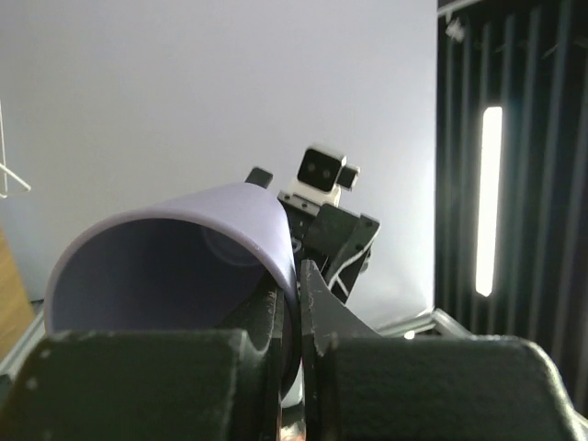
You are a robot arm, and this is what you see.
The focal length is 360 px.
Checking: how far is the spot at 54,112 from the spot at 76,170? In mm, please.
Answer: approximately 109 mm
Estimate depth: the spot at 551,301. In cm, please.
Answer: approximately 213.2 cm
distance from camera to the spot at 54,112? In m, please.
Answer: approximately 0.652 m
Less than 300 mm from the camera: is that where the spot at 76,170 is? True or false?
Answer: false
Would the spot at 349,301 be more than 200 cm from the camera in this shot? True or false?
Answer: false
